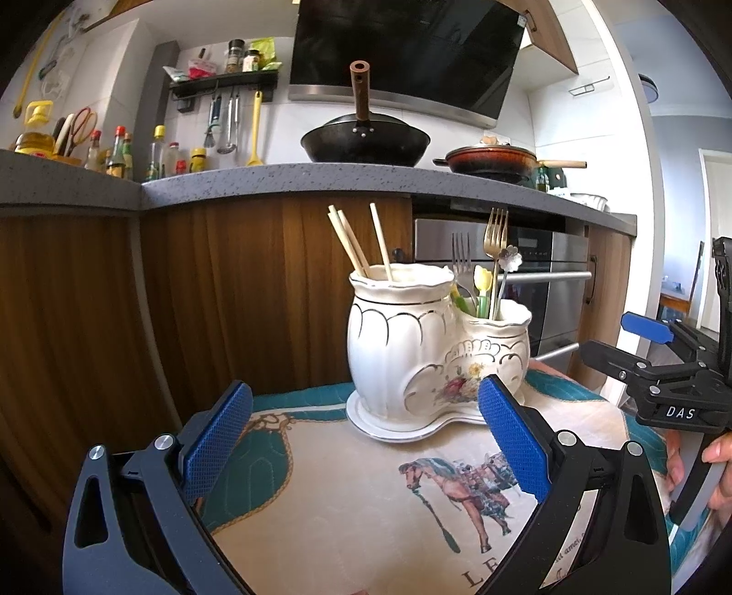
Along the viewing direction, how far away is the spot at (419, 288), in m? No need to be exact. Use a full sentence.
In this image, the depth of the spot at (419, 288) is roughly 0.19 meters.
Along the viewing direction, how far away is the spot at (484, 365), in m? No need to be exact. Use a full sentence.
In this image, the depth of the spot at (484, 365) is roughly 0.21 meters.
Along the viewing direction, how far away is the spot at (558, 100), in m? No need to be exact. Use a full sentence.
In this image, the depth of the spot at (558, 100) is roughly 0.87 meters.
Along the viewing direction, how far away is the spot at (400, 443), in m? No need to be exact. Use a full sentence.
In this image, the depth of the spot at (400, 443) is roughly 0.23 meters.
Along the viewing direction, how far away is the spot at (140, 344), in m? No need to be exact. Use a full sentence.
In this image, the depth of the spot at (140, 344) is roughly 0.34 meters.
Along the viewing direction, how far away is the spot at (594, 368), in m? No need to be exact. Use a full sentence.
In this image, the depth of the spot at (594, 368) is roughly 0.13 meters.
